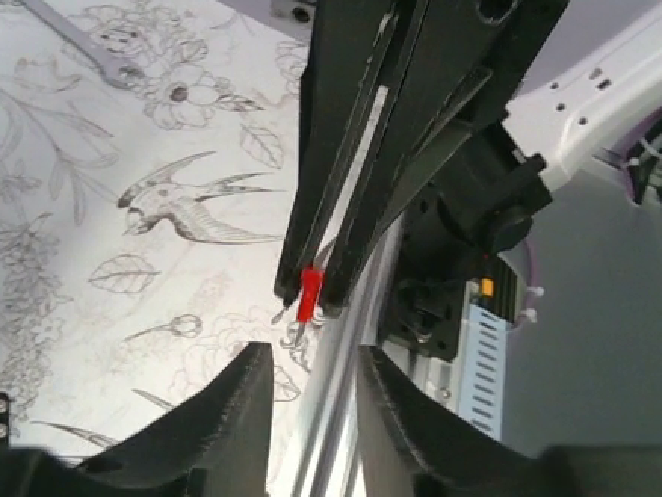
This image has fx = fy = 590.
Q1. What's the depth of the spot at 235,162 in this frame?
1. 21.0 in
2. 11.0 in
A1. 1

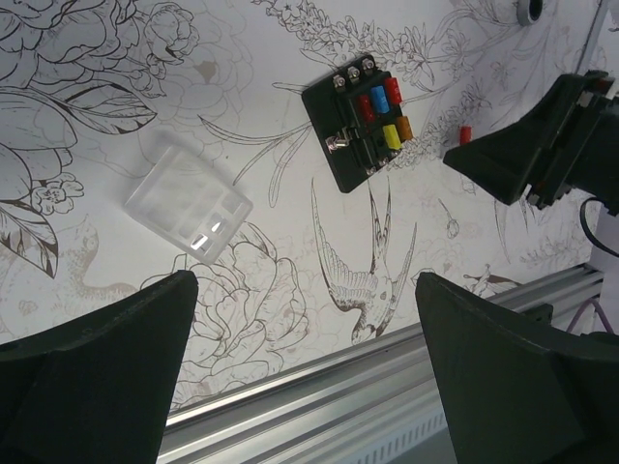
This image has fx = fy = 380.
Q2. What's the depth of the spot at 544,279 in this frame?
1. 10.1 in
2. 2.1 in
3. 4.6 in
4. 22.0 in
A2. 4

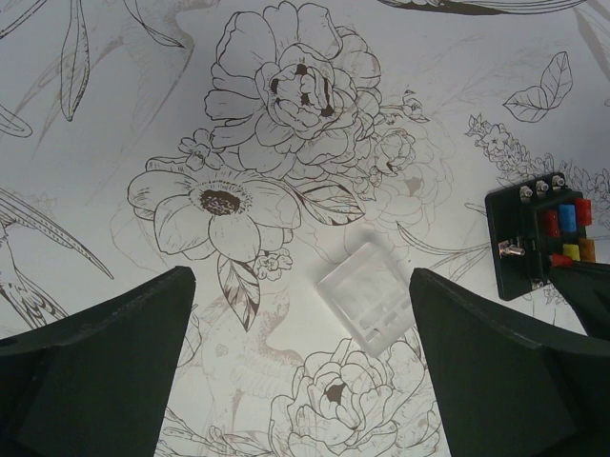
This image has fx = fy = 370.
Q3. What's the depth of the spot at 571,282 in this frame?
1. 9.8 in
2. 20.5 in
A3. 1

